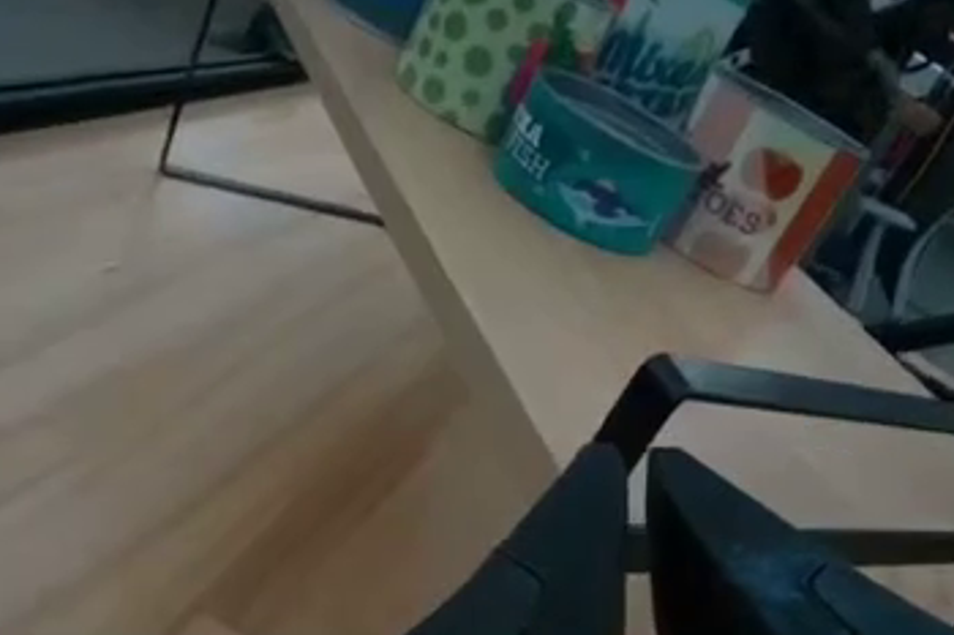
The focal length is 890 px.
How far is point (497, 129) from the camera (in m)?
0.301
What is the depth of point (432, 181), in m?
0.255
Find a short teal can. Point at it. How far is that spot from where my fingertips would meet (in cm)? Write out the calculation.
Where the fingertips would meet: at (646, 496), depth ≈ 11.0 cm
Short teal can: at (598, 167), depth ≈ 25.9 cm
Forward = object depth - fingertip depth = 25.9 - 11.0 = 14.9 cm
Right of the fingertips ≈ 0.0 cm
Down from the fingertips ≈ -7.0 cm
Distance = sqrt(forward^2 + right^2 + down^2) = sqrt(14.9^2 + 0.0^2 + (-7.0)^2) = 16.5 cm
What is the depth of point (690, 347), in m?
0.242
